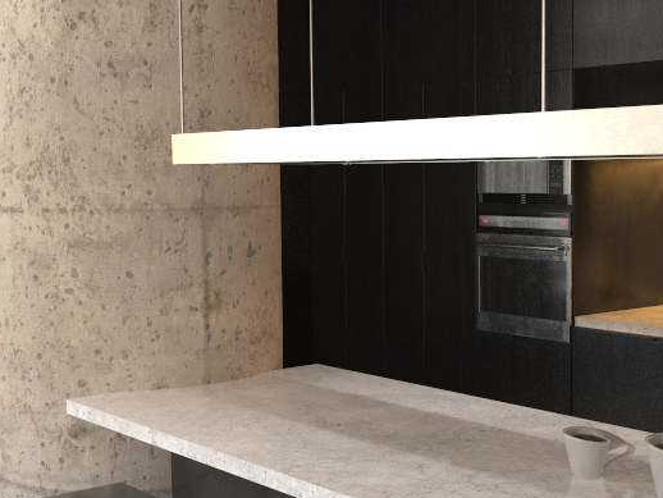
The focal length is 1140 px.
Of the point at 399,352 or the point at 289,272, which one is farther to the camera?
the point at 289,272

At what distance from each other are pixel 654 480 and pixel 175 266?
6.31ft

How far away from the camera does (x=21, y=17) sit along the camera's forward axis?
12.6ft

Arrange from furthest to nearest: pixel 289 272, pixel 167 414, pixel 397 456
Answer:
1. pixel 289 272
2. pixel 167 414
3. pixel 397 456

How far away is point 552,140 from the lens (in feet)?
7.48

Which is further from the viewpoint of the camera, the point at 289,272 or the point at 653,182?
the point at 289,272

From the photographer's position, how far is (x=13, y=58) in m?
3.86

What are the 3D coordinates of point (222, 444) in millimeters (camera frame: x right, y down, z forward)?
(-290, 522, 3046)

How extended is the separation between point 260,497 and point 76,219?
3.65 feet

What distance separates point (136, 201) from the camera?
12.5 ft

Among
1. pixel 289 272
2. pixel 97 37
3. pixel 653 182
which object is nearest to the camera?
pixel 97 37

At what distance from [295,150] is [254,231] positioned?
1.08m

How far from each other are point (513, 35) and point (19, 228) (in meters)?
2.93

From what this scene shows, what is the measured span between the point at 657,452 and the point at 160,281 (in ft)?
6.38

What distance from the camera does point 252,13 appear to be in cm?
402

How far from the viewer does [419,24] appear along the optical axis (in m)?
6.38

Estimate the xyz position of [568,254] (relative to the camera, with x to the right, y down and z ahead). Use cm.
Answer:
(118, 3, 556)

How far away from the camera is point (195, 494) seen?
3.76 metres

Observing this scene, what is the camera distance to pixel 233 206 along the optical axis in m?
3.96

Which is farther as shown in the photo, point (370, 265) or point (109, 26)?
point (370, 265)

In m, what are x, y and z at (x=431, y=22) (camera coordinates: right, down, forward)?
(0.56, -1.26, 6.29)

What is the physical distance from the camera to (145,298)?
3824 mm

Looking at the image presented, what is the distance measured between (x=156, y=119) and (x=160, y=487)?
4.04 feet
